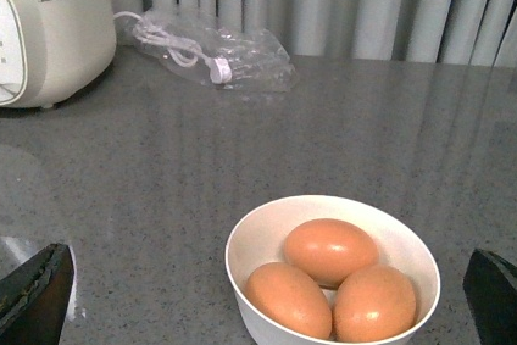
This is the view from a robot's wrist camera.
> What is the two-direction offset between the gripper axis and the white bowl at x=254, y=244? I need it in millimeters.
12 right, 131 down
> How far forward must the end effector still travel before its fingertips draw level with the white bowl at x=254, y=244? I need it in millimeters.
158
